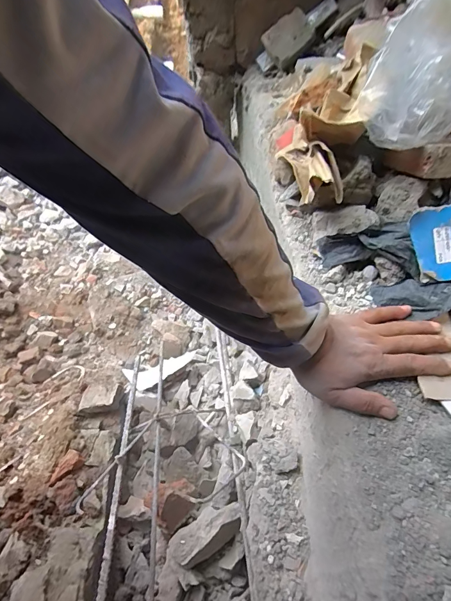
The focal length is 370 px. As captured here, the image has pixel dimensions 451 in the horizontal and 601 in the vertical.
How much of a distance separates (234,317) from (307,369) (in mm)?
112

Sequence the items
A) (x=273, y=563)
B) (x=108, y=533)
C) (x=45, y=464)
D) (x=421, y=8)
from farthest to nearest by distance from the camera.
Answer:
1. (x=45, y=464)
2. (x=108, y=533)
3. (x=273, y=563)
4. (x=421, y=8)

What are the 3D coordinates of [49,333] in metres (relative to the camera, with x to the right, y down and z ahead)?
(-0.605, 0.121, 1.292)

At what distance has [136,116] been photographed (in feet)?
0.619

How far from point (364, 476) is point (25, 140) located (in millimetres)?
357

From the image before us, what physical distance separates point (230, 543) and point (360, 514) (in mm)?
535

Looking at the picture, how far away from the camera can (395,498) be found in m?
0.304

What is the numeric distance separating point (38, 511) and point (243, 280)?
28.44 inches

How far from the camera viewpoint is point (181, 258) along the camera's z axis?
9.92 inches

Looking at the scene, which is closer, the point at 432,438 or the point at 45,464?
the point at 432,438

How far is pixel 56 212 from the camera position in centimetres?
169.7

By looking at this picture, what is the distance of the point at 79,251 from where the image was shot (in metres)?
1.558

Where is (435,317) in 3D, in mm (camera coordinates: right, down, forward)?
(241, 20, 413)

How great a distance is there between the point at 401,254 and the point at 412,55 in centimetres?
22.3

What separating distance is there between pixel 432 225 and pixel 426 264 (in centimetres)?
4.7

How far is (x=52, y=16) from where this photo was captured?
0.151 meters

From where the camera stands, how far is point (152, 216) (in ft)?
0.727

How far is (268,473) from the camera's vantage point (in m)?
0.574

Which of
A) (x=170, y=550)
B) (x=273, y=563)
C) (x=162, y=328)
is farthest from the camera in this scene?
(x=162, y=328)

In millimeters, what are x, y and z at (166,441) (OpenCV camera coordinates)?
(-137, 331, 839)

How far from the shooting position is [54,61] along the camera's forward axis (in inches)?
6.18

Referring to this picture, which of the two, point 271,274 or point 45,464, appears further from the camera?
point 45,464

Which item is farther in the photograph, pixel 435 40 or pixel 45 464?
pixel 45 464
